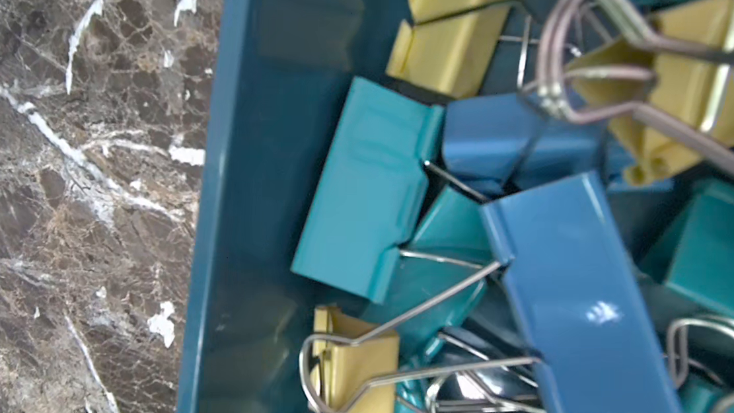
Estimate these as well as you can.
Question: The teal binder clip @ (372, 187) — real length? Tell me briefly.
Answer: About 4.9 centimeters.

Question: Tell me how wide the teal binder clip @ (372, 187) is. Tell me briefly.
Answer: Approximately 2.7 centimeters.

Question: the depth at the teal binder clip @ (372, 187)? Answer in a sentence.
Answer: I'd estimate 11.6 centimeters.

